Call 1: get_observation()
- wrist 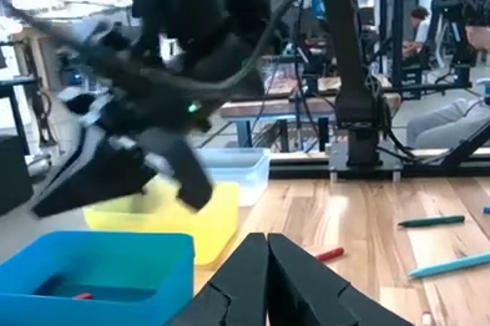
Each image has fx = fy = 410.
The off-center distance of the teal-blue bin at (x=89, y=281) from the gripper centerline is 182 mm to the left.
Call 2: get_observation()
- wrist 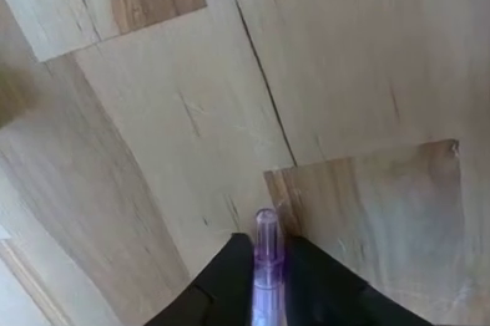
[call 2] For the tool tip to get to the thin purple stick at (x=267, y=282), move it 1 mm to the left, 6 mm down and 4 mm back.
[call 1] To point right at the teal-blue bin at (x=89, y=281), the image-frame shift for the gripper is down.
